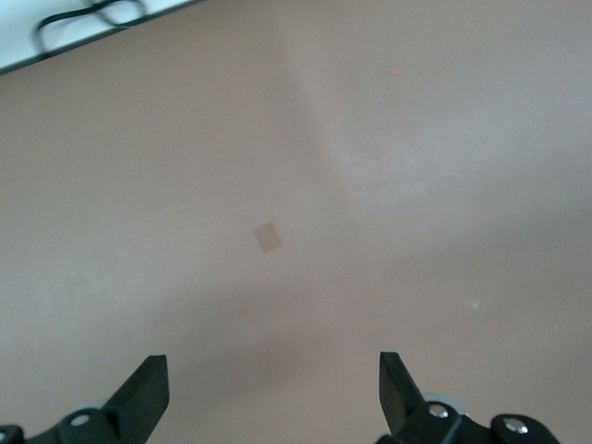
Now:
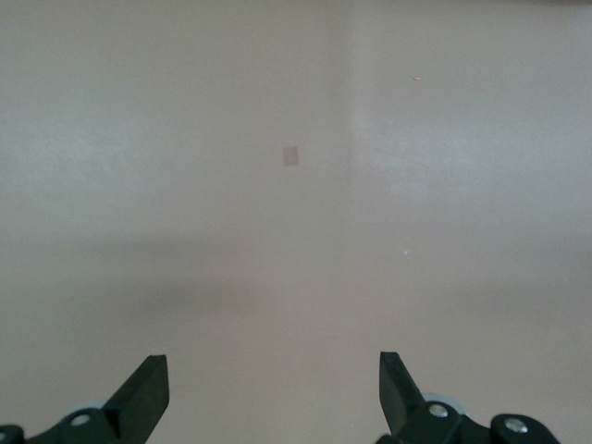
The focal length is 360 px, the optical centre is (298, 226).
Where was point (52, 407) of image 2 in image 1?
out of view
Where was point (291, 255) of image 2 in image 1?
[320, 369]
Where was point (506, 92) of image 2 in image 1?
[520, 40]
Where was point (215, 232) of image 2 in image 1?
[206, 376]
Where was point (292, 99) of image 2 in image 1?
[241, 163]
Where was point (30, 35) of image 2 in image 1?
out of view
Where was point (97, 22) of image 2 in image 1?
out of view
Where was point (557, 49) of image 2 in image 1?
out of view
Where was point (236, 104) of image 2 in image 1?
[172, 199]
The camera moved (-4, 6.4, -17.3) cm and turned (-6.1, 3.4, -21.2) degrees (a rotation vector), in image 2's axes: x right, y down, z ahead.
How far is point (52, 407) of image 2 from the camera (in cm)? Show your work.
Same point in image 1: out of view, so can't triangulate
Estimated depth: about 60.9 cm
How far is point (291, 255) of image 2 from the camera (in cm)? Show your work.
Same point in image 1: (320, 369)
Lens distortion: small
Corrected for the turn = (320, 369) rotated by (6.1, -3.4, 21.2) degrees = (254, 322)
Disparity in y = 322 - 255 = 67 px
Pixels from centre = 322 - 226 = 96 px
Depth = (focal length * move down - pixels from centre * move ahead) / disparity = (360 * 6.4 - 96 * (-17.3)) / 67 = (2304 - (-1660.8)) / 67 = 3964.8 / 67 = 59.2 cm
